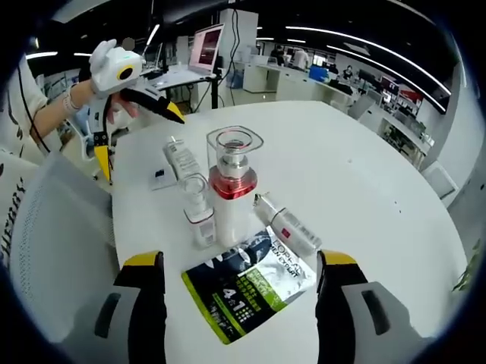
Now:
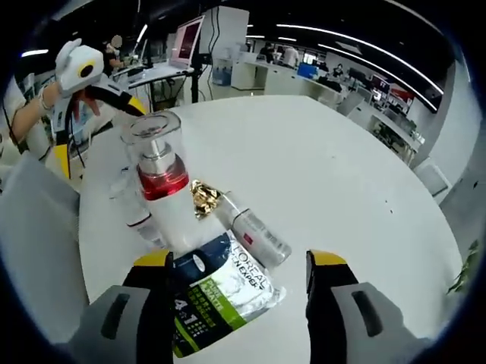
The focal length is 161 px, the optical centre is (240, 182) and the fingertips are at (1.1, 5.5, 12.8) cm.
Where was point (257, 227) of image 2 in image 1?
[292, 223]
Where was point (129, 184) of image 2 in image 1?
[166, 186]
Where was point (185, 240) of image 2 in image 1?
[234, 235]
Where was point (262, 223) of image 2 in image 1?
[297, 219]
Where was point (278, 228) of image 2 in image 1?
[308, 223]
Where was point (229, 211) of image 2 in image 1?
[269, 210]
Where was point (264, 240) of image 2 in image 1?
[299, 233]
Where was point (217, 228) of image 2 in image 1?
[257, 225]
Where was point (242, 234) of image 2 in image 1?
[280, 229]
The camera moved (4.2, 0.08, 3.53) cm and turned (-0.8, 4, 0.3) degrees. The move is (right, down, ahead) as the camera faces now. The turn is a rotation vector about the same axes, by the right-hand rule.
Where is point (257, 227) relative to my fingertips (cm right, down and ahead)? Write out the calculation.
Match in image 1: (292, 223)
Lens distortion: too large to triangulate
Estimated depth ≈ 19.2 cm
Right of the camera ≈ 2.0 cm
Down from the camera ≈ 5.6 cm
Offset = (right, down, depth) - fingertips = (2.0, 5.6, 19.2) - (1.1, 5.5, 12.8) = (0.9, 0.1, 6.4) cm
Between the fingers? no
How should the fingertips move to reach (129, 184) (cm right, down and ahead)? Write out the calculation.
Match in image 1: (166, 186)
Lens distortion: too large to triangulate
Estimated depth ≈ 24.7 cm
Right of the camera ≈ -20.5 cm
Down from the camera ≈ 0.4 cm
Offset = (right, down, depth) - fingertips = (-20.5, 0.4, 24.7) - (1.1, 5.5, 12.8) = (-21.6, -5.1, 11.9) cm
Between the fingers? no
